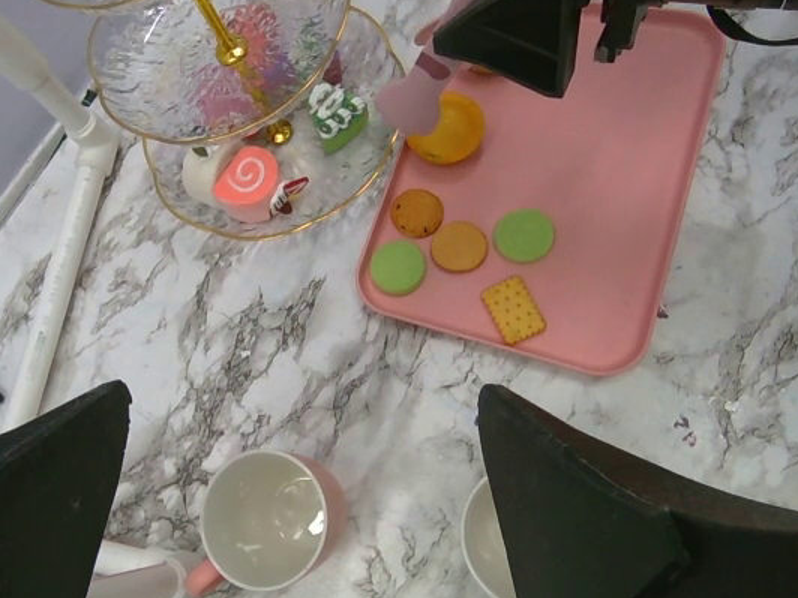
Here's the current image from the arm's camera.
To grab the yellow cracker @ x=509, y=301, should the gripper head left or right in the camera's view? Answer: right
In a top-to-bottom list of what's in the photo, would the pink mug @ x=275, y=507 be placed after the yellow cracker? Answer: yes
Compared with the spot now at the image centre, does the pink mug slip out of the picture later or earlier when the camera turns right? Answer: earlier
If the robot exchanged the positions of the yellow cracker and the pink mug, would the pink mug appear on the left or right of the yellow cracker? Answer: right
